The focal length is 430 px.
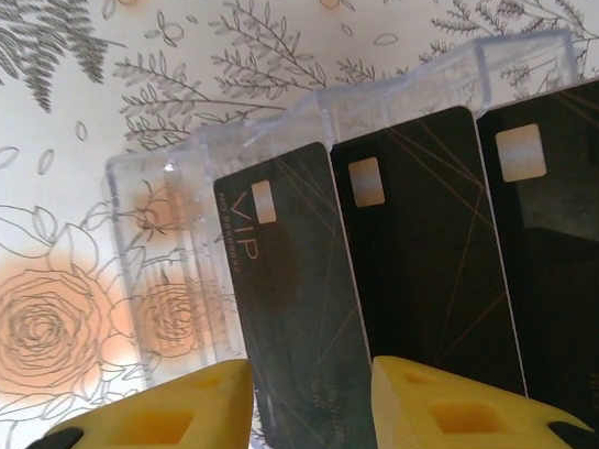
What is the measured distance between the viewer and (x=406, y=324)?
0.098m

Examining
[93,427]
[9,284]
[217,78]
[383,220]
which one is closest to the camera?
[93,427]

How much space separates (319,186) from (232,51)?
90mm

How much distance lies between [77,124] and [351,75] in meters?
0.106

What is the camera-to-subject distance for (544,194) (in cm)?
8.3

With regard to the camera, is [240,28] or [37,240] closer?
[37,240]

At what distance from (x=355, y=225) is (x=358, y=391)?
39mm

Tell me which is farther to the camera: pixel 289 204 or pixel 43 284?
pixel 43 284

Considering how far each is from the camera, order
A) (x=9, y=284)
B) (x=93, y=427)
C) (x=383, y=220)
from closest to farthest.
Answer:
(x=93, y=427) → (x=383, y=220) → (x=9, y=284)

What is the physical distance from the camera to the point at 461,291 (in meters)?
0.088

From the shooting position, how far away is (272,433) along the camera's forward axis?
0.130 meters

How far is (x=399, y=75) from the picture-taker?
183 mm

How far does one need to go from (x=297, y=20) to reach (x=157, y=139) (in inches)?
2.89

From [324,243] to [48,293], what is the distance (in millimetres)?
100

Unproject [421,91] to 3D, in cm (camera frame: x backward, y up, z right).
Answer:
(-18.4, 5.7, 5.3)

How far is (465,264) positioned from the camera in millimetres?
87

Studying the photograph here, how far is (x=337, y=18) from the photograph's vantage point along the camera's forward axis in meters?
0.175

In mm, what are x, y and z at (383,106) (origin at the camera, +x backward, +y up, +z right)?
(-179, 50, 35)

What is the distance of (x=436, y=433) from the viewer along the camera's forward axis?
0.062 metres

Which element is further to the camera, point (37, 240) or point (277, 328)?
point (37, 240)

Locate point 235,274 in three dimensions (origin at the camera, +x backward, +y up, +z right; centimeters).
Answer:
(-13.2, -1.5, -1.9)

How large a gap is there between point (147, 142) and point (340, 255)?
0.092 meters

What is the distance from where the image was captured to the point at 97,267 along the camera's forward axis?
0.485 ft
